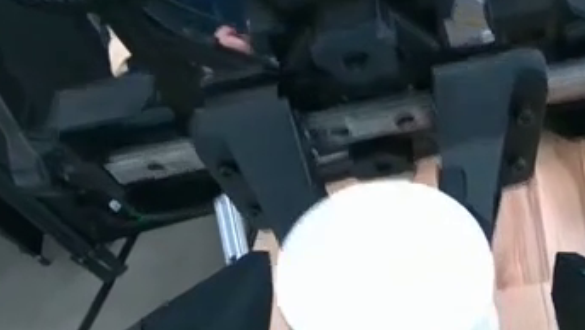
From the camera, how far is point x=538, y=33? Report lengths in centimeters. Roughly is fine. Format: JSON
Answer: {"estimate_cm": 15}
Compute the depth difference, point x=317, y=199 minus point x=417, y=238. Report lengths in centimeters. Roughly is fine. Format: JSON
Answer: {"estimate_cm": 6}
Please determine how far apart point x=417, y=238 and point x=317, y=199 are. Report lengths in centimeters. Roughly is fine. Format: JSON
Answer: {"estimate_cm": 6}
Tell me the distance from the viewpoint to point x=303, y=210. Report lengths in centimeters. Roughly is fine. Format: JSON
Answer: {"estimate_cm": 15}
